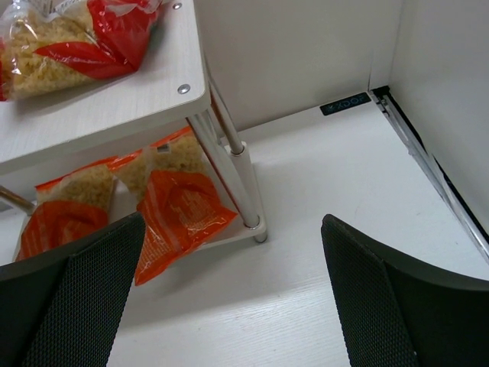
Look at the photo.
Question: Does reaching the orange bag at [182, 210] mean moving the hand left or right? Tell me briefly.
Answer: left

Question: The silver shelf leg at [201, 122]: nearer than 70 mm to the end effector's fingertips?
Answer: No

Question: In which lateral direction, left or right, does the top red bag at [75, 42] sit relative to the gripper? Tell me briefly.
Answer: From what I can see, left.

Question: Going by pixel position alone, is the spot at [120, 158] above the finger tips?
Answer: Yes.

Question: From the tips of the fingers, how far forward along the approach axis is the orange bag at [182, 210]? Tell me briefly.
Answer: Approximately 196 mm.

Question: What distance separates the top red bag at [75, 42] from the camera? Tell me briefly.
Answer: Approximately 277 mm.

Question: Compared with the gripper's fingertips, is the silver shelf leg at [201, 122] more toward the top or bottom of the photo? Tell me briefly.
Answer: The silver shelf leg at [201, 122] is closer to the top edge than the gripper's fingertips.

